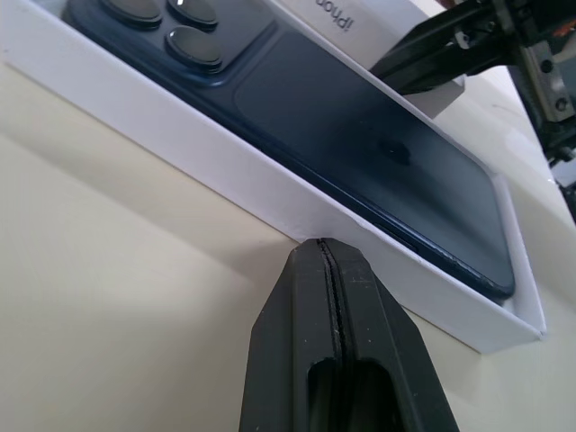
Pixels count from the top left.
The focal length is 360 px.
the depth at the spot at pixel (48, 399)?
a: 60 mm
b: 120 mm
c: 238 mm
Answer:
a
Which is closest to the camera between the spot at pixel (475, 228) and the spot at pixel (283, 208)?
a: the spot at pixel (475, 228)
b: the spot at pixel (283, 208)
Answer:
b
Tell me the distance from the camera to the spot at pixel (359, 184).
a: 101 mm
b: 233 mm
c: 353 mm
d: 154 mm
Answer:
a
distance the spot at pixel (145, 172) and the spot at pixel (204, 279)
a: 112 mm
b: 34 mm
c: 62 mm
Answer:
b
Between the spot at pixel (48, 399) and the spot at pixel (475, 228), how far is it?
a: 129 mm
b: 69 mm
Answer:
a
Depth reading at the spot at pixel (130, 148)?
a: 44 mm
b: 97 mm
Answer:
b
